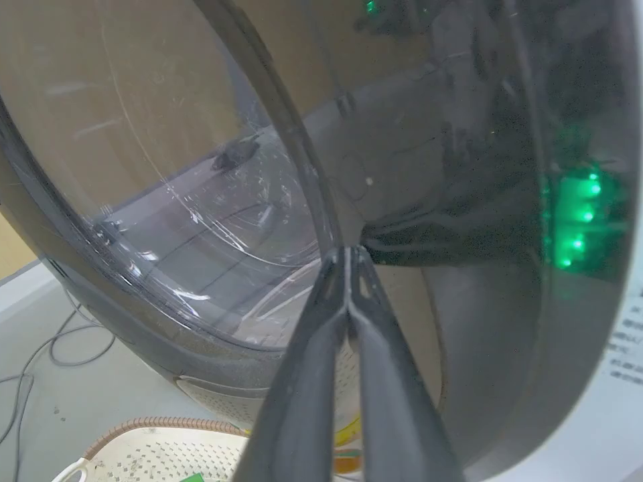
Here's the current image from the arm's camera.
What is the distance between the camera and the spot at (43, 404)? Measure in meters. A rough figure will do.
approx. 0.66 m
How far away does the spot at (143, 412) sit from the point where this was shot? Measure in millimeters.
approx. 618 mm
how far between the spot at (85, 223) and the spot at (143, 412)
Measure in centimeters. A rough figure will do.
approx. 45 cm
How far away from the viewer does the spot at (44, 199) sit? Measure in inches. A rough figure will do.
approx. 13 in
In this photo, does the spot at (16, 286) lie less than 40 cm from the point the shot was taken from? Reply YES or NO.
NO
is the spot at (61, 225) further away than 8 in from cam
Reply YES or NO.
YES
